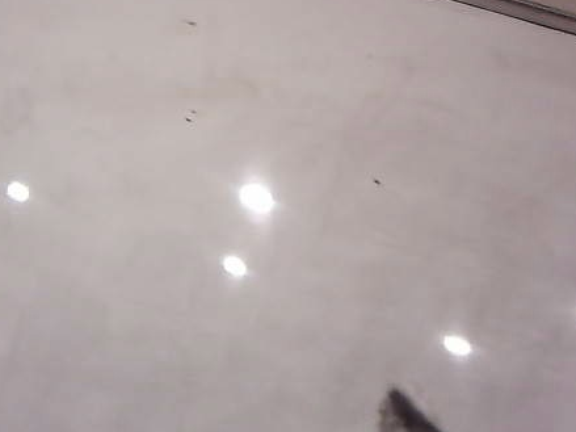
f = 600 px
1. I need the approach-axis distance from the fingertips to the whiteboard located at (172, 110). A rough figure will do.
11 inches.
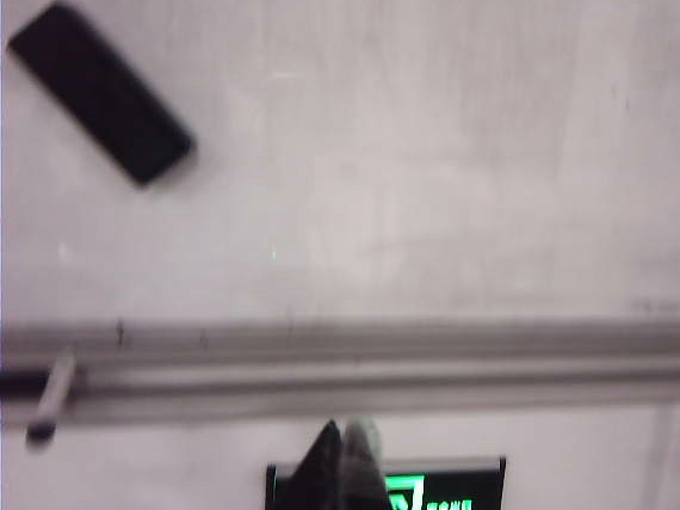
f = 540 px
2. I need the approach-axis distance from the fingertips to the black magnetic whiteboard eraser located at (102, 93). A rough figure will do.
12 inches.
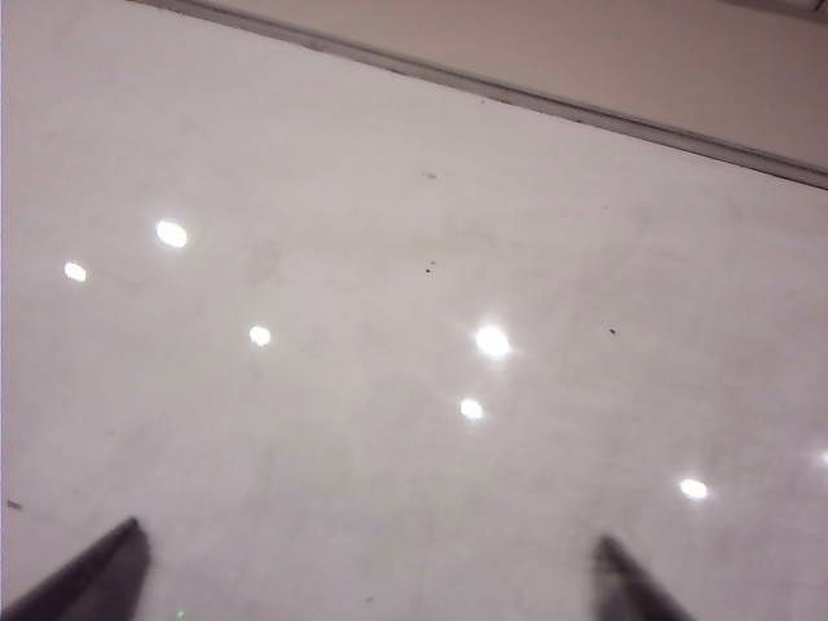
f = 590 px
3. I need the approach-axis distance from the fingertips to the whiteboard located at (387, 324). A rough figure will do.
10 inches.
